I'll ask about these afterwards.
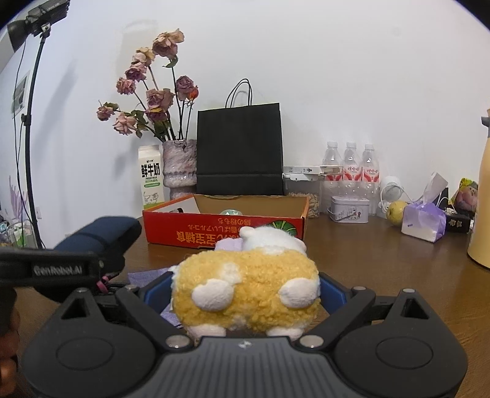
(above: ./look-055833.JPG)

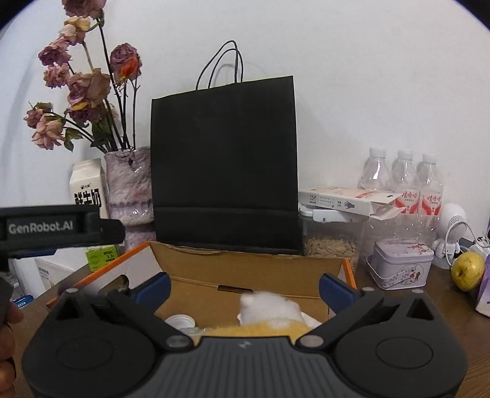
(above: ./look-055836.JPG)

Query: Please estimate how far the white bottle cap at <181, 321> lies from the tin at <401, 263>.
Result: About 33.1 centimeters apart.
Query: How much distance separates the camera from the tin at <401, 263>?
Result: The tin at <401, 263> sits about 29.2 centimeters away.
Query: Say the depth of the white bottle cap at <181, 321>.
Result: It's about 25.5 centimeters away.
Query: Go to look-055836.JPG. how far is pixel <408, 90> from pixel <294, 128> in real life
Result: Best guess: 29.8 centimeters.
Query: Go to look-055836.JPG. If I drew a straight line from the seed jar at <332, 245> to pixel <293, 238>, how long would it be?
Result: Around 7.0 centimeters.
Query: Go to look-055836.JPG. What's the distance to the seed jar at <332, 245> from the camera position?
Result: The seed jar at <332, 245> sits about 34.8 centimeters away.
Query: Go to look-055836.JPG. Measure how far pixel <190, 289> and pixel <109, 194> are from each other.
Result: My estimate is 24.7 centimeters.
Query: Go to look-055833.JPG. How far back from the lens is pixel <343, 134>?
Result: Maybe 63.4 centimeters.
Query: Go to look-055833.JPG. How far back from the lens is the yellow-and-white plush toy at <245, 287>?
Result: That's 9.7 centimeters.
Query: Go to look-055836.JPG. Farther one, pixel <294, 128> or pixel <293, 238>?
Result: I think pixel <293, 238>.
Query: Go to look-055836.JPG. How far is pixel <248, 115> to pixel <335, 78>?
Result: About 20.9 centimeters, straight-line.
